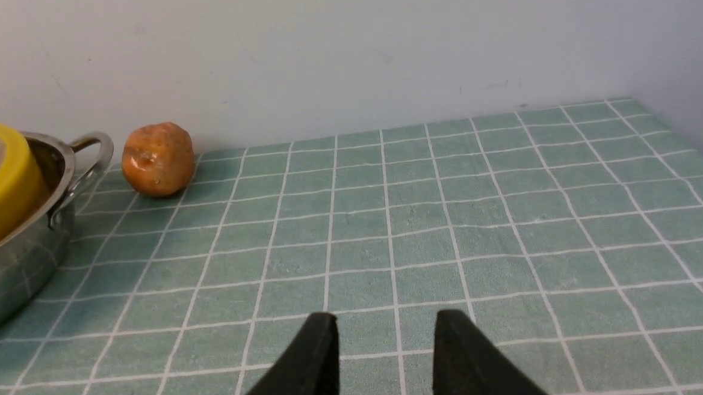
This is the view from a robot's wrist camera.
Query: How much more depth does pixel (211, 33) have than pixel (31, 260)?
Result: 12.7 cm
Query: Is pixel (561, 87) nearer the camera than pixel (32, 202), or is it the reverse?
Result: Pixel (32, 202)
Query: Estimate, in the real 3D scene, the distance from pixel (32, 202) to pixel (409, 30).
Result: 35.8 cm
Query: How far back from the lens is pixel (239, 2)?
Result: 51.6 cm
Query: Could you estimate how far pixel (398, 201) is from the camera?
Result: 46.8 cm
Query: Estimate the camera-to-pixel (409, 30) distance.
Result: 53.1 cm
